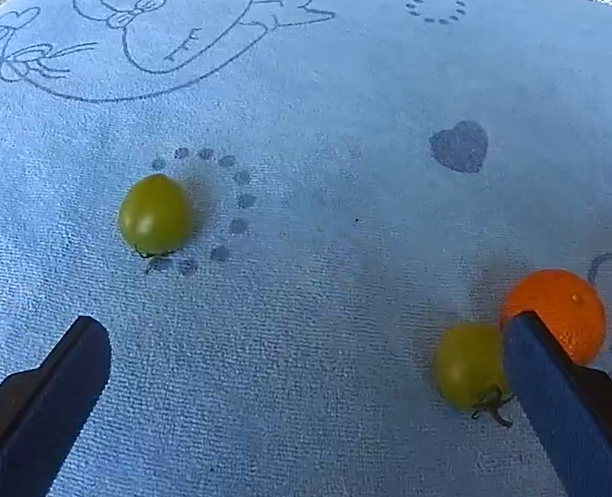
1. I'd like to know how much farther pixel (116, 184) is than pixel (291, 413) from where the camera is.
Taking pixel (291, 413) as the reference, pixel (116, 184) is farther away by 2.1 inches.
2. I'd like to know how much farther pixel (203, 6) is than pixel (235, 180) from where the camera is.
Taking pixel (235, 180) as the reference, pixel (203, 6) is farther away by 3.5 inches.
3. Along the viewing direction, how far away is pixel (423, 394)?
From where the picture was taken, pixel (423, 394) is about 6.5 inches away.
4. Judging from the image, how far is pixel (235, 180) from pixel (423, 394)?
The segment joining pixel (235, 180) and pixel (423, 394) has a length of 4.6 inches.
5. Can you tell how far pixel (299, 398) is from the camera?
The camera is separated from pixel (299, 398) by 6.4 inches.
